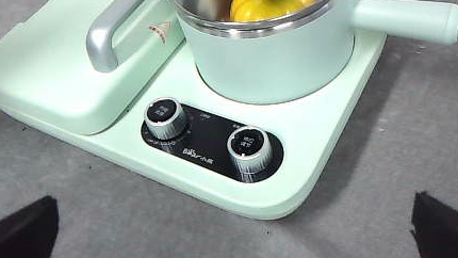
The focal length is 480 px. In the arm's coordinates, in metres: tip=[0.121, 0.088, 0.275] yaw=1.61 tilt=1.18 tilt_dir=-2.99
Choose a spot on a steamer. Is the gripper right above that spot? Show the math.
Steamer: at (279, 61)
Where the gripper would land: below the picture
Error right in the picture ≈ -0.002 m
Error up in the picture ≈ 0.223 m
Picture right, in the arm's axes = (cos(yaw), sin(yaw)) = (cos(1.61), sin(1.61)) = (-0.039, 0.999)
Picture up, in the arm's axes = (-sin(yaw), cos(yaw)) = (-0.999, -0.039)
Move = error right × picture right + error up × picture up = -0.002 × (-0.039, 0.999) + 0.223 × (-0.999, -0.039) = (-0.223, -0.011) m
New position = tip + move = (0.121, 0.088) + (-0.223, -0.011) = (-0.102, 0.077) m
Distance to move = √((-0.223)² + (-0.011)²) = 0.223 m
Lined up (within 0.02 m)? 0.223 ≥ 0.02, so no
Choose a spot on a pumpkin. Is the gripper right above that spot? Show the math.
Pumpkin: at (268, 0)
Where the gripper would land: below the picture
Error right in the picture ≈ -0.006 m
Error up in the picture ≈ 0.301 m
Picture right, in the arm's axes = (cos(yaw), sin(yaw)) = (cos(1.61), sin(1.61)) = (-0.039, 0.999)
Picture up, in the arm's axes = (-sin(yaw), cos(yaw)) = (-0.999, -0.039)
Move = error right × picture right + error up × picture up = -0.006 × (-0.039, 0.999) + 0.301 × (-0.999, -0.039) = (-0.300, -0.018) m
New position = tip + move = (0.121, 0.088) + (-0.300, -0.018) = (-0.179, 0.070) m
Distance to move = √((-0.300)² + (-0.018)²) = 0.301 m
Lined up (within 0.02 m)? 0.301 ≥ 0.02, so no
